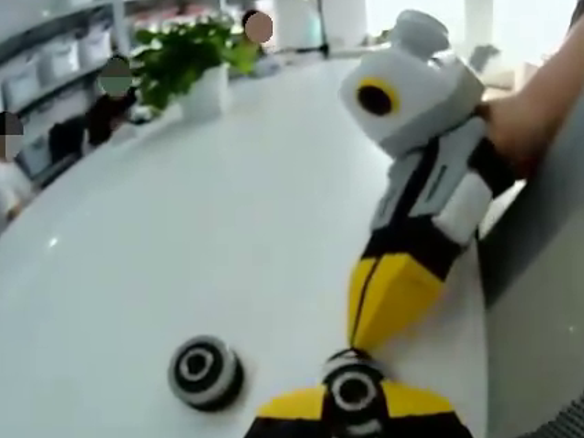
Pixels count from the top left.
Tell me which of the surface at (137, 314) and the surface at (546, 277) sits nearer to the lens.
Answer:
The surface at (546, 277)
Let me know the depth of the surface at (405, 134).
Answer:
~16.3 cm
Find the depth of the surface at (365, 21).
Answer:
~378.1 cm
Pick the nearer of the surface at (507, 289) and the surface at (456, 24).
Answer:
The surface at (507, 289)
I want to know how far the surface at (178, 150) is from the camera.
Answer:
~53.9 cm
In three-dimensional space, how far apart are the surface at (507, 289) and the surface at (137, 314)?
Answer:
~28.8 cm
